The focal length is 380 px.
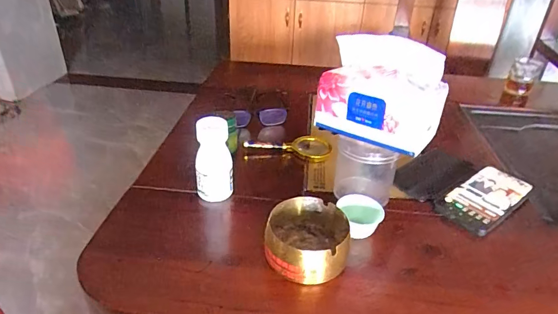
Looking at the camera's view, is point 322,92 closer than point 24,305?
Yes

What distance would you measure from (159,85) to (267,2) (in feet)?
2.78

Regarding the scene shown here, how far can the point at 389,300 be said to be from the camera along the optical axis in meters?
0.41

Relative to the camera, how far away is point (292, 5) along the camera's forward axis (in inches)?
96.30

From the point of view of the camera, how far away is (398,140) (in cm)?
48.8

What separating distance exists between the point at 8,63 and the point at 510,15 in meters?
2.89

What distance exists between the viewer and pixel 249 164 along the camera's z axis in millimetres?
671

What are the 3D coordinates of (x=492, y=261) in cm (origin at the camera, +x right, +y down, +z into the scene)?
(26.0, 12.7, 46.7)

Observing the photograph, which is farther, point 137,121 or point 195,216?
point 137,121

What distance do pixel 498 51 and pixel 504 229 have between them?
228.4cm

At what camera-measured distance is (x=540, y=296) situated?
424 millimetres

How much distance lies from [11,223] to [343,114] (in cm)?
152.9

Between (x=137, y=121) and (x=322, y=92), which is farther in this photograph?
(x=137, y=121)

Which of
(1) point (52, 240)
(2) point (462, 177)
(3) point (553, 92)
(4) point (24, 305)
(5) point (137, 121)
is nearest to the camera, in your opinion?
(2) point (462, 177)

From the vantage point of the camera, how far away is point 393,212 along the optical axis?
53.7 centimetres

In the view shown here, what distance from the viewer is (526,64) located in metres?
0.94

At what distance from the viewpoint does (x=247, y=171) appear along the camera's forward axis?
67.2 centimetres

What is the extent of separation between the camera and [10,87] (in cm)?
219.0

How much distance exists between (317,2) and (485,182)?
203.1 cm

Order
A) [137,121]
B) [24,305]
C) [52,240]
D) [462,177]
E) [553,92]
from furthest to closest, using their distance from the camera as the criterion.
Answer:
[137,121] > [553,92] > [52,240] > [24,305] > [462,177]

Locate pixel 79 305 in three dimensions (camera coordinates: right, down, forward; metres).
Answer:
(-0.602, 0.448, 1.157)

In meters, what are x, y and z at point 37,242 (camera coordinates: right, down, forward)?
(-0.868, 0.308, 1.378)

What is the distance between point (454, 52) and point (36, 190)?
1976mm
